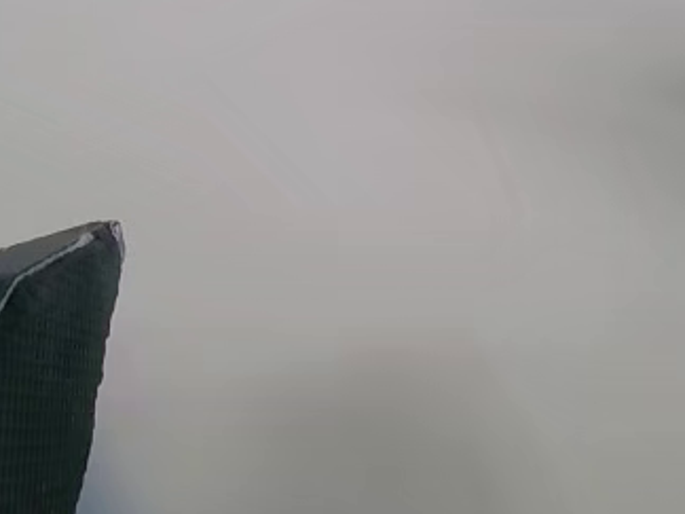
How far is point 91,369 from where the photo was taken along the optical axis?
92 mm

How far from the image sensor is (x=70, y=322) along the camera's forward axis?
8.7 centimetres

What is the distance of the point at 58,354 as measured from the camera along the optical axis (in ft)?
0.27

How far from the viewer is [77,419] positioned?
0.09 meters

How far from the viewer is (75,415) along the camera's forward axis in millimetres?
86

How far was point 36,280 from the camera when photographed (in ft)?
0.26

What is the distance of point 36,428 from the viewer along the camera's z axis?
0.08 metres
